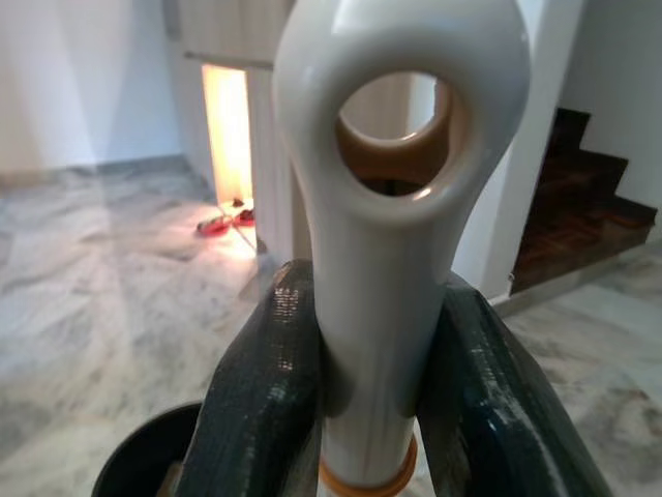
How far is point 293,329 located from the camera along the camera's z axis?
6.8cm

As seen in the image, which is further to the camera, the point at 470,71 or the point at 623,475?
the point at 623,475

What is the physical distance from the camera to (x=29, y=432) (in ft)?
3.163

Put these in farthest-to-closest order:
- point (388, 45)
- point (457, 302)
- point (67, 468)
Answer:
point (67, 468) → point (457, 302) → point (388, 45)

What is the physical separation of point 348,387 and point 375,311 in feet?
0.066

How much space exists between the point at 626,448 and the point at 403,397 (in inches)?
46.02

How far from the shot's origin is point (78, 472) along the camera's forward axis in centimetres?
89.1

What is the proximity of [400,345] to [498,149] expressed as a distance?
33 mm

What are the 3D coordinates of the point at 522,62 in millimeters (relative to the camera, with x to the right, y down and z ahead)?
(29, -29, 65)

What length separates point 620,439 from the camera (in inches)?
38.23

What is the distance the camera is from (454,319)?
0.072 metres

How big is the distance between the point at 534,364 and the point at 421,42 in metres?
0.066

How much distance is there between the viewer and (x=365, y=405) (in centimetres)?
7.5

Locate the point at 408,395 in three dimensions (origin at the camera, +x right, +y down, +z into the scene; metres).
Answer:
(0.013, 0.026, 0.075)

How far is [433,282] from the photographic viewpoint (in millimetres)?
60

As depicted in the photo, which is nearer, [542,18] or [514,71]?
[514,71]

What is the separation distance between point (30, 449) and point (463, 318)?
118.6cm

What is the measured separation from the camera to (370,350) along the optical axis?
6.6 cm

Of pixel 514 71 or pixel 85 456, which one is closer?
pixel 514 71

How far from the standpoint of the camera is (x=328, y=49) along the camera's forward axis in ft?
0.180

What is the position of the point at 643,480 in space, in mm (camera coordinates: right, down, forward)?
(648, 489, 893)

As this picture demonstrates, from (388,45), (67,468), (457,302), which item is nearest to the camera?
(388,45)

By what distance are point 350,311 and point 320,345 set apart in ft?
0.036
